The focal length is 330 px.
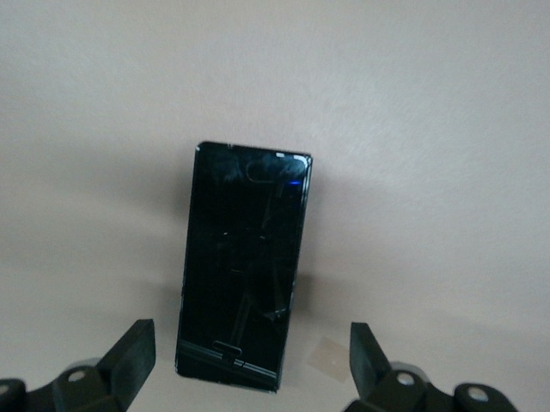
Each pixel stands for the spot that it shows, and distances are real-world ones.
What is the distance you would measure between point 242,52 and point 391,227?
143 mm

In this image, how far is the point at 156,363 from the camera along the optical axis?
23.6 cm

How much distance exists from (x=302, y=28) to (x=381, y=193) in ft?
0.37

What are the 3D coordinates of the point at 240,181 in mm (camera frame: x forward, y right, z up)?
(178, -20, 14)

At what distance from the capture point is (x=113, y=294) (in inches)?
9.07

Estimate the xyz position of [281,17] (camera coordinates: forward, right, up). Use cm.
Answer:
(19.8, 0.3, 11.4)

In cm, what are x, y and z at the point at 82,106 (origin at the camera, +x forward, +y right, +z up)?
(21.3, -12.6, 6.5)

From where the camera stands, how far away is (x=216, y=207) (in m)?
0.18

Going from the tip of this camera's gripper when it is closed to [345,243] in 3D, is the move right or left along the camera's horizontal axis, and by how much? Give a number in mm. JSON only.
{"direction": "right", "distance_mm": 55}

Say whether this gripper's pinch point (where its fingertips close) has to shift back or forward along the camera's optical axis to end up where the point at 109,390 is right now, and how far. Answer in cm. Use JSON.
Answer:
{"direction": "back", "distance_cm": 5.4}

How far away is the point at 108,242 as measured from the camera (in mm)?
225

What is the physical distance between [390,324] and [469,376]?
6.6 cm

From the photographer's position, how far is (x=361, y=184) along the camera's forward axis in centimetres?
20.9

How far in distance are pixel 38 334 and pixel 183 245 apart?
0.13 meters

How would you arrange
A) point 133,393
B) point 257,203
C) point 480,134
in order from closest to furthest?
point 133,393 → point 257,203 → point 480,134

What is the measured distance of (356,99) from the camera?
0.20 meters

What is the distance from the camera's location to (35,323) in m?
0.24

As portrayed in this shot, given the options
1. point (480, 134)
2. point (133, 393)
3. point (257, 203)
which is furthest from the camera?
point (480, 134)

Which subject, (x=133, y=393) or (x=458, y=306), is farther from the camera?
(x=458, y=306)

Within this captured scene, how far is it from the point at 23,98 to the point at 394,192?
247 millimetres

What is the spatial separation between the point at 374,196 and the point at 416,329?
0.309 feet

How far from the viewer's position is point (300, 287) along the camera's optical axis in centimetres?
22.1

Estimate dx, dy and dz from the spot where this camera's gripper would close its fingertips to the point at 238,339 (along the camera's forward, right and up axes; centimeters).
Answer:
(2.4, -1.1, -1.5)

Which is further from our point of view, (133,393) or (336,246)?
(336,246)

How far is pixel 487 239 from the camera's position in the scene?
0.687ft

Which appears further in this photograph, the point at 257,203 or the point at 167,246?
the point at 167,246

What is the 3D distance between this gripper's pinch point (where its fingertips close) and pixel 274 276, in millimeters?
30
